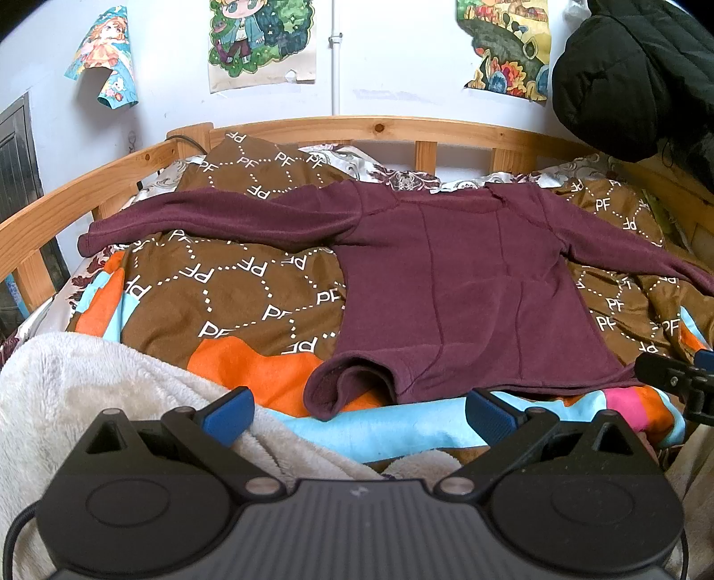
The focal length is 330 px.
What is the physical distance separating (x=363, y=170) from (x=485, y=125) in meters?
0.307

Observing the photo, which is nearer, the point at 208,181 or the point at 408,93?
the point at 208,181

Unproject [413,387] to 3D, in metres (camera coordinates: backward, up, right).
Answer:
(-0.244, -0.059, 0.040)

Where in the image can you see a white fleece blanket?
[89, 393]

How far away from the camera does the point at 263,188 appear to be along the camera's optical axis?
0.476 meters

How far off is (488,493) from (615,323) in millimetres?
439

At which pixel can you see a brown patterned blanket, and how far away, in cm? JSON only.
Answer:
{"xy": [250, 285], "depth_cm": 35.3}

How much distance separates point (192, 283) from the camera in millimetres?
302

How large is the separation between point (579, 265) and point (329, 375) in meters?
0.457

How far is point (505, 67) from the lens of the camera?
0.589 meters

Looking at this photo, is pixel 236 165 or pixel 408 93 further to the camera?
pixel 408 93

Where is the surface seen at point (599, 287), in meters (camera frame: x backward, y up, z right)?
(-0.409, 0.034, 0.366)

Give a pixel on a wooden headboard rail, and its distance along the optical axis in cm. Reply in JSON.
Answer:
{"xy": [379, 129], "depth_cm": 63.7}

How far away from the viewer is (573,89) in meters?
0.403

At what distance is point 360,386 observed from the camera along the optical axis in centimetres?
24.6

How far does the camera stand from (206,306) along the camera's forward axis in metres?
0.305

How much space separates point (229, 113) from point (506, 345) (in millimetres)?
756

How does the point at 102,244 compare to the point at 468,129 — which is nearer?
the point at 102,244

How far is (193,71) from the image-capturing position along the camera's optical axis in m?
0.564

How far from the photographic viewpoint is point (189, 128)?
584 mm
